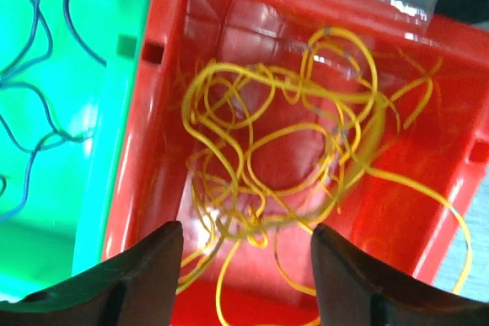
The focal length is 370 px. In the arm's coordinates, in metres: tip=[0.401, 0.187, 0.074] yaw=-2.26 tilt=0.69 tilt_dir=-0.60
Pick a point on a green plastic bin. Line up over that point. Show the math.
Green plastic bin: pixel (11, 257)
Spot straight below the gripper: (253, 199)
Gap right in the picture ≈ -0.128 m
Gap up in the picture ≈ -0.028 m
Picture right, in the arm's axes = (cos(yaw), sin(yaw)) = (cos(-2.26), sin(-2.26)) = (-0.636, -0.772)
Picture up, in the arm's axes = (-sin(yaw), cos(yaw)) = (0.772, -0.636)
Move = gap right · picture right + gap up · picture up = -0.128 · (-0.636, -0.772) + (-0.028) · (0.772, -0.636) = (0.060, 0.117) m
Goal = tip + move = (0.401, 0.187) + (0.060, 0.117) = (0.461, 0.304) m
Length of the move = √(0.060² + 0.117²) = 0.131 m
Lined up already (within 0.02 m)? 0.131 ≥ 0.02, so no
